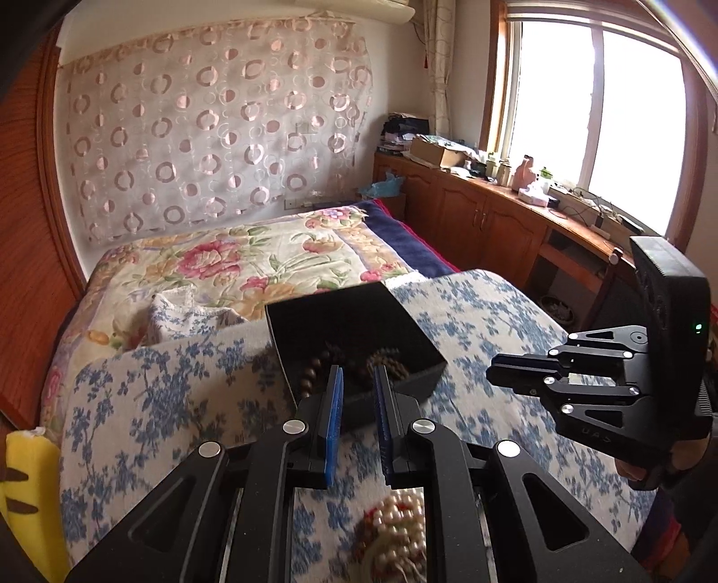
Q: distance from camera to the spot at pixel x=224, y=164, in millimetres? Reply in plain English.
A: The camera is separated from the spot at pixel x=224, y=164 by 1571 mm.
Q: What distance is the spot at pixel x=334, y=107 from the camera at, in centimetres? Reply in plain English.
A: From where the picture was taken, the spot at pixel x=334, y=107 is about 164.1 cm away.
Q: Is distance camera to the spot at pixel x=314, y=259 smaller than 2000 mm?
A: yes
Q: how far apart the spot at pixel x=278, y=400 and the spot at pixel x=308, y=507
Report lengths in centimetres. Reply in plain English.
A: Measured in 3D, the distance from the spot at pixel x=278, y=400 to the spot at pixel x=308, y=507 is 10.7 cm.
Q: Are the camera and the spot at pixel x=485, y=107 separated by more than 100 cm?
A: yes
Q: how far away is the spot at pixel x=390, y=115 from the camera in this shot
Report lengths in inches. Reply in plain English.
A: Looking through the camera, the spot at pixel x=390, y=115 is about 72.7 in away.
